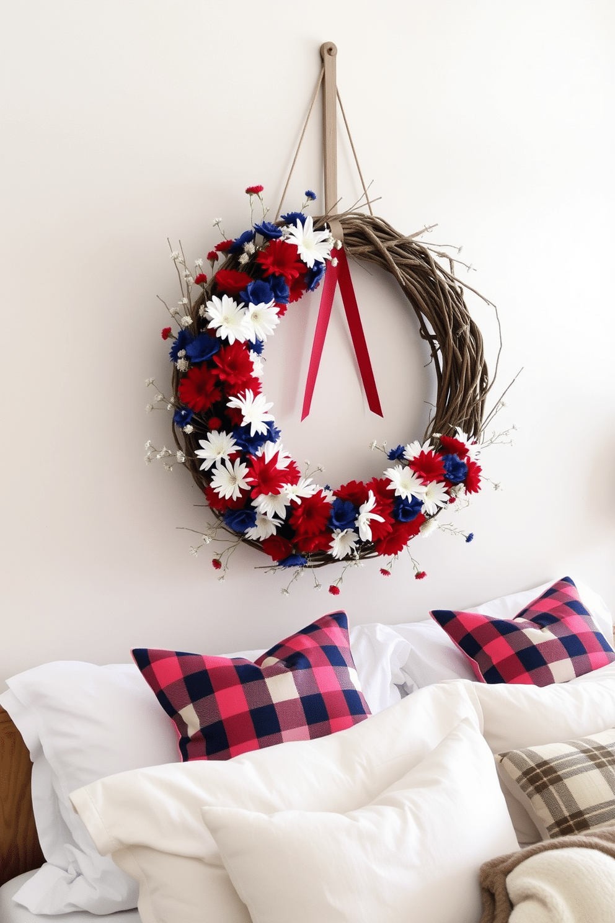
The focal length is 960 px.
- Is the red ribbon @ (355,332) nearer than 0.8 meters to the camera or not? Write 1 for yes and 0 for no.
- 0
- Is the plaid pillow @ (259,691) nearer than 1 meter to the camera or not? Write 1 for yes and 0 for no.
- 0
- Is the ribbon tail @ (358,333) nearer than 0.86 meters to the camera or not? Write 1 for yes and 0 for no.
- 0
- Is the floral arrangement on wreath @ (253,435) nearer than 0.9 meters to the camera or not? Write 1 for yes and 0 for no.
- 0
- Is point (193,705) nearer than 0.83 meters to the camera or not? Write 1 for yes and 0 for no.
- 0
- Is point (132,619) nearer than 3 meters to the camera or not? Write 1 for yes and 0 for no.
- 1
